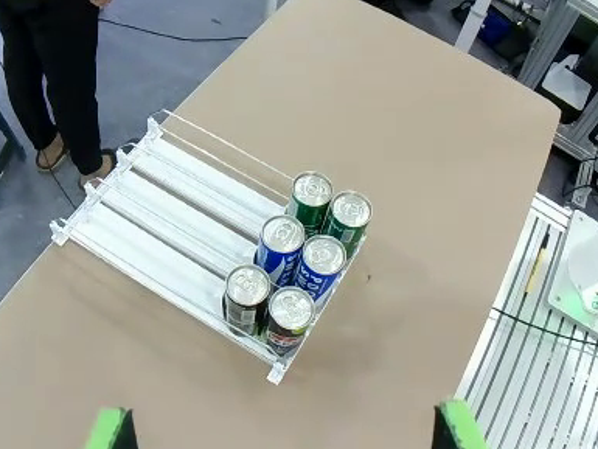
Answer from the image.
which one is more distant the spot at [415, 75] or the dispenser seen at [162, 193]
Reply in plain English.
Between the spot at [415, 75] and the dispenser seen at [162, 193], the object deeper in the scene is the spot at [415, 75].
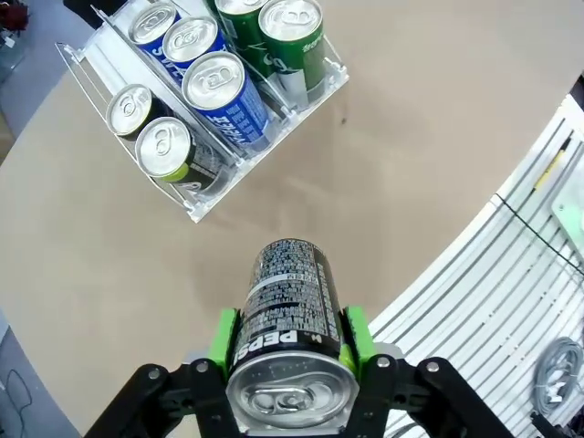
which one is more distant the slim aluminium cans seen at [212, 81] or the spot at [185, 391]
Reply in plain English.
Between the slim aluminium cans seen at [212, 81] and the spot at [185, 391], the object deeper in the scene is the slim aluminium cans seen at [212, 81].
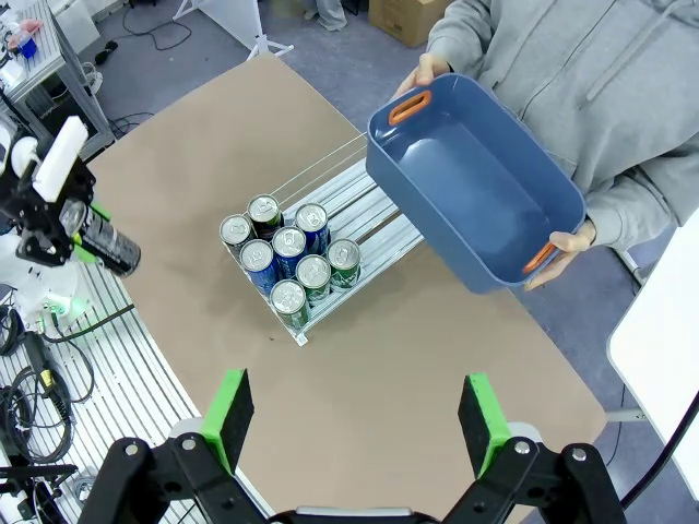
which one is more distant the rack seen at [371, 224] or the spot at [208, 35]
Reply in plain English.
Between the rack seen at [371, 224] and the spot at [208, 35], the object deeper in the scene is the spot at [208, 35].
